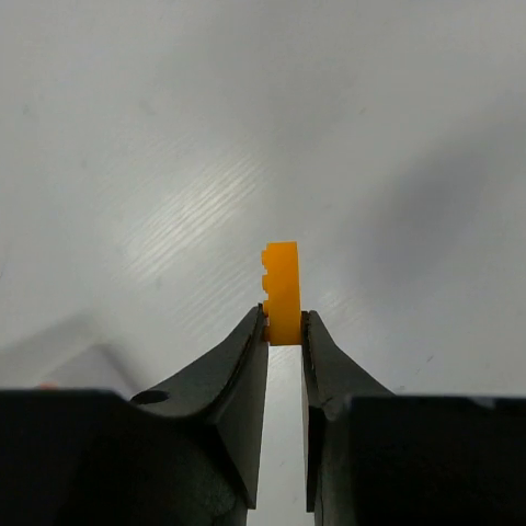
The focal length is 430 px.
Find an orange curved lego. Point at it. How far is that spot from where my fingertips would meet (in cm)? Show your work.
Where the fingertips would meet: at (284, 316), depth ≈ 14.9 cm
Orange curved lego: at (279, 256), depth ≈ 14.0 cm
Forward = object depth - fingertip depth = 14.0 - 14.9 = -0.9 cm
Right of the fingertips ≈ -0.1 cm
Down from the fingertips ≈ -2.1 cm
Straight-line distance = √(forward² + right² + down²) = √((-0.9)² + (-0.1)² + (-2.1)²) = 2.3 cm
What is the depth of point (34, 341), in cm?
34.6
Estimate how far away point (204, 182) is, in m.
0.33
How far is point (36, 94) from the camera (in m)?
0.32
